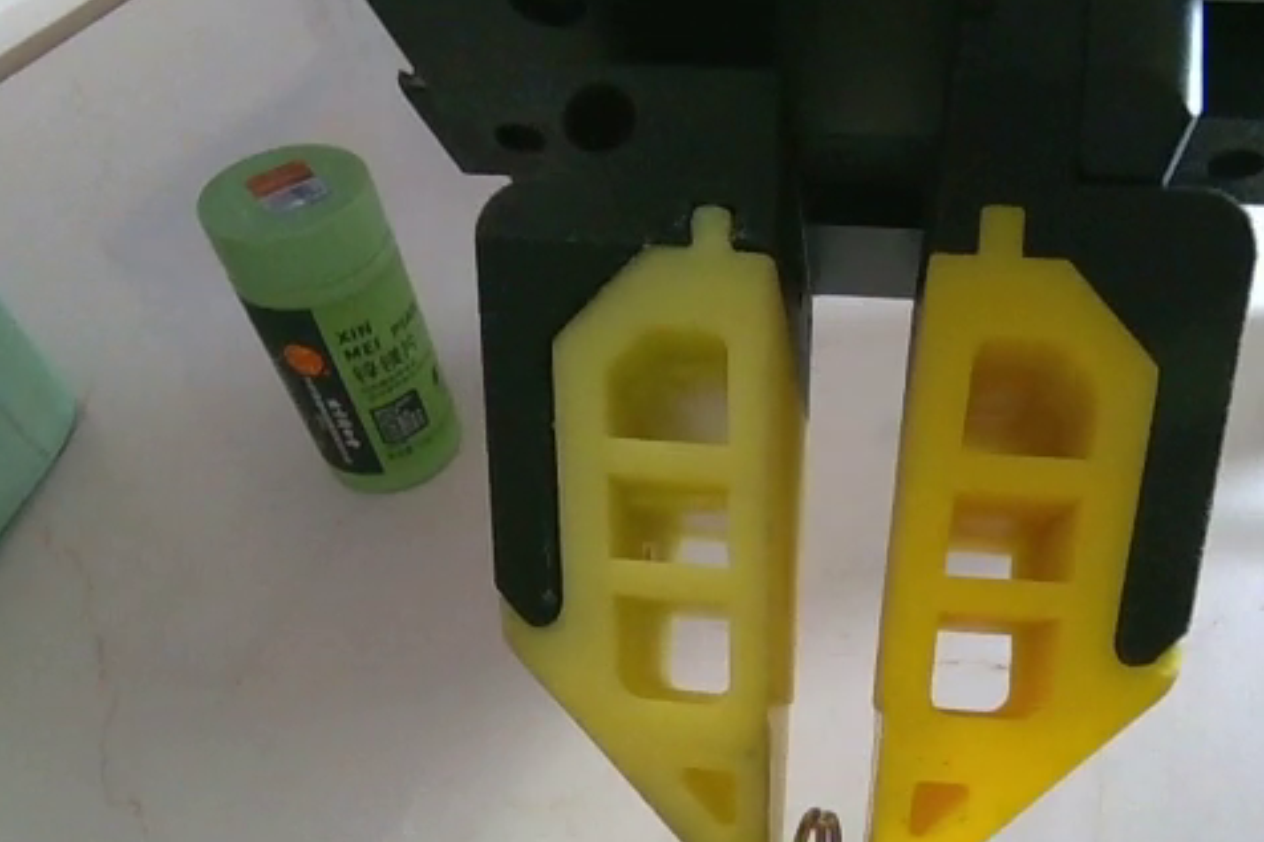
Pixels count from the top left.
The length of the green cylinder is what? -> roughly 11 centimeters
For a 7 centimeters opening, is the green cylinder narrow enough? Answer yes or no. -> yes
